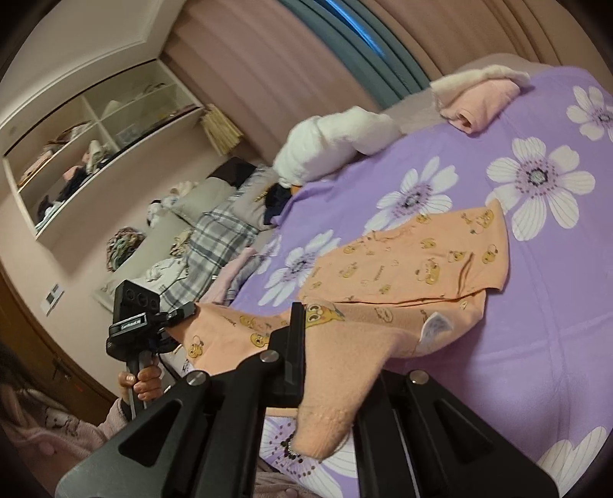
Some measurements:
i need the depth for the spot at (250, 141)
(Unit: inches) 70.0in
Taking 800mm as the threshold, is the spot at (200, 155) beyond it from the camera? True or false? true
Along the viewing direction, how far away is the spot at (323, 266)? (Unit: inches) 19.6in
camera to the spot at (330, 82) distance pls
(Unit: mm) 1184mm
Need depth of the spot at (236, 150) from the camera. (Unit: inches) 73.4in
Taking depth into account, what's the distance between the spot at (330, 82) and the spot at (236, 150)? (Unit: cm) 103.9cm
